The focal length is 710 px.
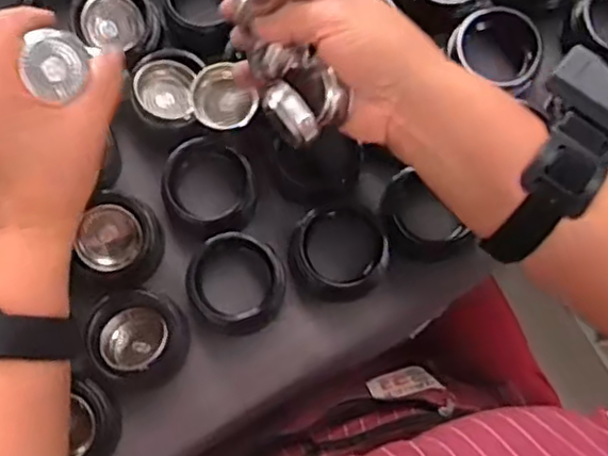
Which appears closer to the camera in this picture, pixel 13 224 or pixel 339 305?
pixel 13 224

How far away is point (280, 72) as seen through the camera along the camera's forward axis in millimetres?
432

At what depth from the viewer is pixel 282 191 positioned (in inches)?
20.24

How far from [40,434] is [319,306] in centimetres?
20.2

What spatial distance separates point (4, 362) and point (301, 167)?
0.804ft

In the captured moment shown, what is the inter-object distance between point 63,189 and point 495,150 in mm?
234

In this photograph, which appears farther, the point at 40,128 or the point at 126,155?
the point at 126,155

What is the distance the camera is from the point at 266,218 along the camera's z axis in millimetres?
508

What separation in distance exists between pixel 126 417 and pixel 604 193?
0.323m

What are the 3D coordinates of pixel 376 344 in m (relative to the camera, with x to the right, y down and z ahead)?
(0.054, 0.087, 0.534)

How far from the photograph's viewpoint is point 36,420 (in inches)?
14.34

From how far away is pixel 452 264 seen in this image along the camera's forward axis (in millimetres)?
536

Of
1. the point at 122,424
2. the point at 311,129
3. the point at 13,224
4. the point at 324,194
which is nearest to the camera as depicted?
the point at 13,224

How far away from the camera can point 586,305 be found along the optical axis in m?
0.409

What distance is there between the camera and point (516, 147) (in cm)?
37.9

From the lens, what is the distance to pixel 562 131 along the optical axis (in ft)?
1.293

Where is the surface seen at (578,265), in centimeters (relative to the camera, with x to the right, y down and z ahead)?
(15.3, 2.1, 40.3)

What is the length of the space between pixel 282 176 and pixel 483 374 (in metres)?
0.236

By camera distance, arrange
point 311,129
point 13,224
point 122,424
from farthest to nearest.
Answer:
point 122,424, point 311,129, point 13,224

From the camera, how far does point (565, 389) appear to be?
659 mm

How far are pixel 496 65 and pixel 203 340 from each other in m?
0.291

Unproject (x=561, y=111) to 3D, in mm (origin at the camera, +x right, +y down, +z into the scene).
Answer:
(142, -64, 398)

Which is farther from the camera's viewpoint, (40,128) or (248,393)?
(248,393)
